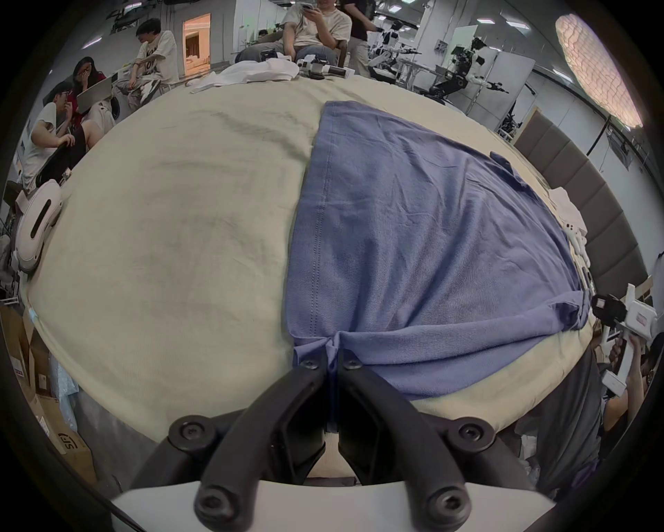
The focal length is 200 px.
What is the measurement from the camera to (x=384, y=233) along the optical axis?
0.160 metres

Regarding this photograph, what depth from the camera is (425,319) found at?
144 millimetres

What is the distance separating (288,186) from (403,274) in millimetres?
125

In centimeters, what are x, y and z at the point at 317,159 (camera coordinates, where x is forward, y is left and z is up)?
(18.8, 1.6, 11.4)

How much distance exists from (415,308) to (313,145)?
0.666ft

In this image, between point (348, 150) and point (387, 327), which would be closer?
point (387, 327)

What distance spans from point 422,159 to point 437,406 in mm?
289

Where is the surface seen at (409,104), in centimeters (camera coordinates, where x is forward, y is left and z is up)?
(42.9, -23.4, 48.8)

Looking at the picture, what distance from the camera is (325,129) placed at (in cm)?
22.1

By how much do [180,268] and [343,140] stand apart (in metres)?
0.227

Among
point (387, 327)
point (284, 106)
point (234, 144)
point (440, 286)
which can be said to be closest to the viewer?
point (387, 327)

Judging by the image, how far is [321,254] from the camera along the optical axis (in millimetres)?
144

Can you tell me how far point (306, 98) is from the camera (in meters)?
0.293

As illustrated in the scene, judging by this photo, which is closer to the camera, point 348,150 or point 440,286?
point 440,286

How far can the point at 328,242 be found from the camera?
0.149m

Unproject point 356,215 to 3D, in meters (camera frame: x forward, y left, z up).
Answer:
(0.164, -0.020, 0.044)

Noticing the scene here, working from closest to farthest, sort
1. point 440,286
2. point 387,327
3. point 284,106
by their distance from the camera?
1. point 387,327
2. point 440,286
3. point 284,106

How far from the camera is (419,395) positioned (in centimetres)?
12.0

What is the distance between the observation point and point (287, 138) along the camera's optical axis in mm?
199

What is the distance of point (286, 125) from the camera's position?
0.710 feet

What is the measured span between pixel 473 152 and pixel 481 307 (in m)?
0.352

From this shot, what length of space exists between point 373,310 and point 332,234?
0.066m
